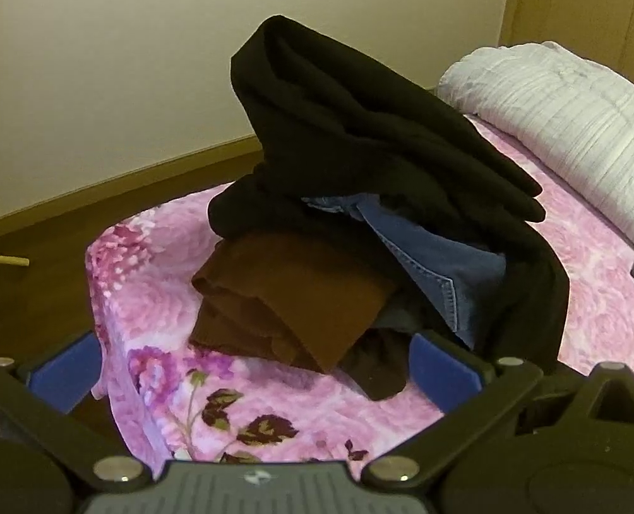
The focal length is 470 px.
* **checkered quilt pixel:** Not in frame
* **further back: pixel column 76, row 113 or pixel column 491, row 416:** Pixel column 76, row 113
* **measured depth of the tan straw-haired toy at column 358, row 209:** Not found
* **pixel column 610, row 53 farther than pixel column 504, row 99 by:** 2.4 ft
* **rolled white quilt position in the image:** column 612, row 146
